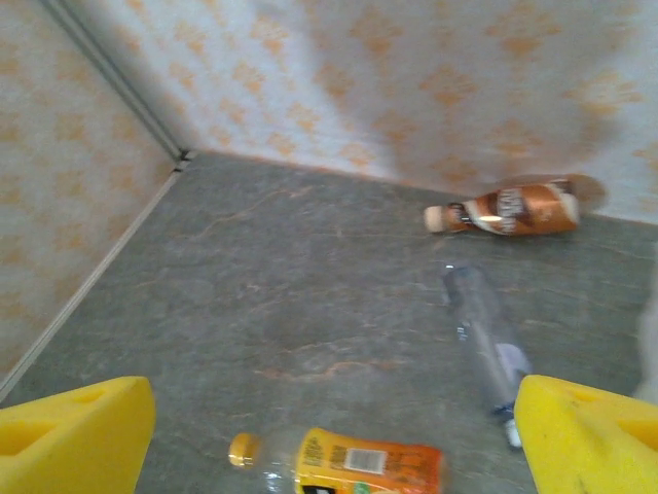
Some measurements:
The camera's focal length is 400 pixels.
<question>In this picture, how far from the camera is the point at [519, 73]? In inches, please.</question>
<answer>14.8 in</answer>
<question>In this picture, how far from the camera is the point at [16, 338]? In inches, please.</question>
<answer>26.2 in</answer>
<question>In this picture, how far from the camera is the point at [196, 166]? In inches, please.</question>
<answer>29.8 in</answer>
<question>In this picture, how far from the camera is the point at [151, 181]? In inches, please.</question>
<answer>31.9 in</answer>
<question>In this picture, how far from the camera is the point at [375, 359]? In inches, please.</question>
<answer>17.7 in</answer>
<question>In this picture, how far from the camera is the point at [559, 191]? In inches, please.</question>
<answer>16.8 in</answer>
